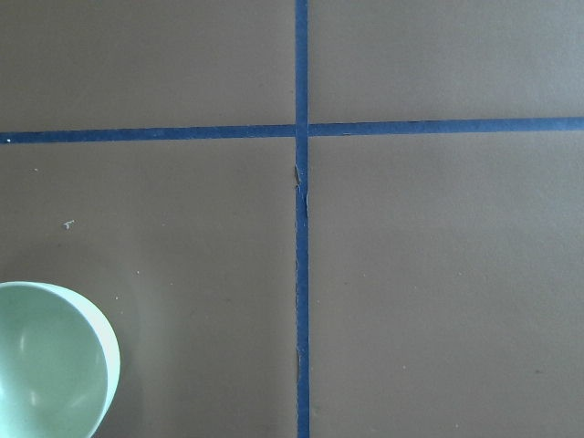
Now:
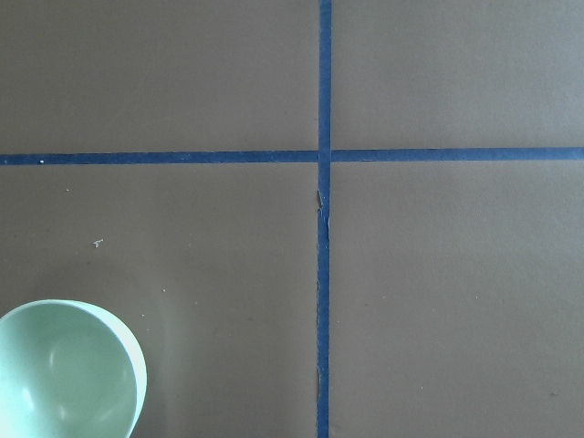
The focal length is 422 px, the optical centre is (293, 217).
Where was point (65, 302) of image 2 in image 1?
[35, 285]
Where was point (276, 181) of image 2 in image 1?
[252, 157]
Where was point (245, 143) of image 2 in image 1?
[220, 118]
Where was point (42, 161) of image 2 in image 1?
[9, 140]
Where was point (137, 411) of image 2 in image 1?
[108, 397]
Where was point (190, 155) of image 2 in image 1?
[162, 131]
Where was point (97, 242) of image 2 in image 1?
[67, 223]
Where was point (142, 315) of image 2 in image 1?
[116, 298]
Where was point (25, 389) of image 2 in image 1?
out of view
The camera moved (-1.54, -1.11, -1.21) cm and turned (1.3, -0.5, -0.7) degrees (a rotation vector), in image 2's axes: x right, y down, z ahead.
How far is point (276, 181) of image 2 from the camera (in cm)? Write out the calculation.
In image 1: (252, 157)
Lens distortion: small
Without the rotation = (252, 157) rotated by (-1.3, 0.5, 0.7) degrees = (257, 166)
Disparity in x = 257 − 276 = -19 px
Pixels from centre = 257 − 293 = -36 px
Depth = (focal length × move right − pixels from centre × move ahead) ÷ disparity = (422 × (-1.54) − (-36) × (-1.21)) ÷ (-19) = (-649.88 − 43.56) ÷ (-19) = -693.44 ÷ (-19) = 36.5 cm
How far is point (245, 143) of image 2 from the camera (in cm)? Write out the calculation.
In image 1: (220, 118)
Lens distortion: small
Without the rotation = (220, 118) rotated by (-1.3, 0.5, 0.7) degrees = (225, 127)
Disparity in x = 225 − 245 = -20 px
Pixels from centre = 225 − 293 = -68 px
Depth = (focal length × move right − pixels from centre × move ahead) ÷ disparity = (422 × (-1.54) − (-68) × (-1.21)) ÷ (-20) = (-649.88 − 82.28) ÷ (-20) = -732.16 ÷ (-20) = 36.6 cm
